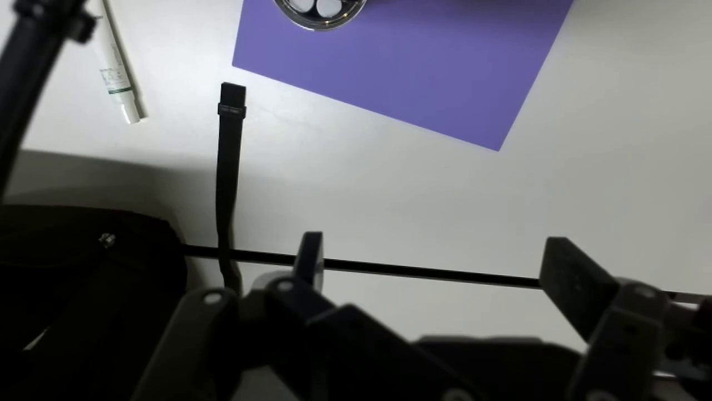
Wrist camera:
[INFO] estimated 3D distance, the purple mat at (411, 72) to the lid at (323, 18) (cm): 14.3
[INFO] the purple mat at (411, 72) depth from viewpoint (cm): 45.7
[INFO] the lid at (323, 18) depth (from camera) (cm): 34.5
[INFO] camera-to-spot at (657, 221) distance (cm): 56.1
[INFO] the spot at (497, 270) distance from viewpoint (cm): 58.5
